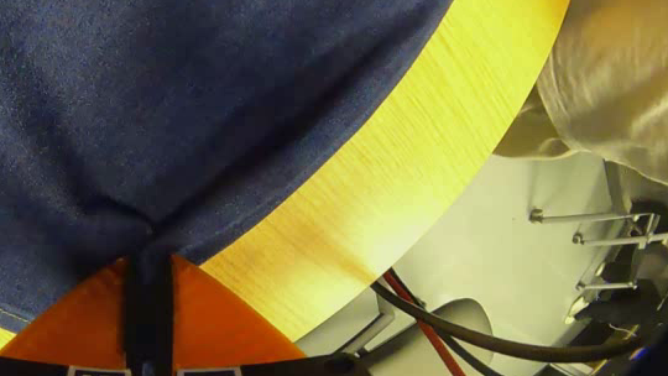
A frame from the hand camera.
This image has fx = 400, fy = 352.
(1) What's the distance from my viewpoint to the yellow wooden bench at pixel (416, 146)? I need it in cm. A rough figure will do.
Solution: 17 cm
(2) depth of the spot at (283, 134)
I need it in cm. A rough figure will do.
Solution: 14 cm
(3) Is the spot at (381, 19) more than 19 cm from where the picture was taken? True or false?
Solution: False
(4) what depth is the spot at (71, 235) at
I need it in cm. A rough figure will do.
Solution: 12 cm
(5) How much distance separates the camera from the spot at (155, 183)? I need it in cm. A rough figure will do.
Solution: 12 cm
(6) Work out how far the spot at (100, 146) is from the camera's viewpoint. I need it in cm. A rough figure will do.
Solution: 11 cm
